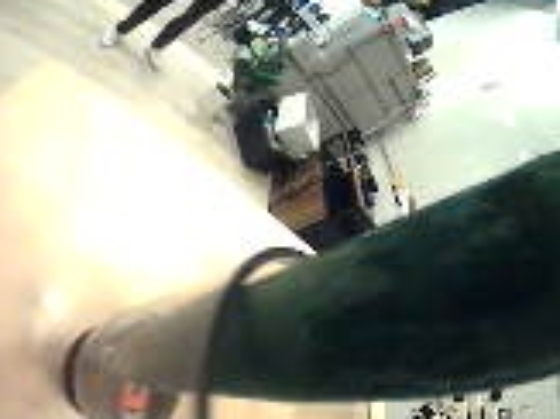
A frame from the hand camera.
Depth-wise, of the point at column 293, row 77 and the point at column 149, row 413, the nearer is the point at column 149, row 413.
In this image, the depth of the point at column 266, row 152 is roughly 191.5 centimeters.
Checking the point at column 407, row 135 against the point at column 139, row 348, the farther from the camera turns out to be the point at column 407, row 135.
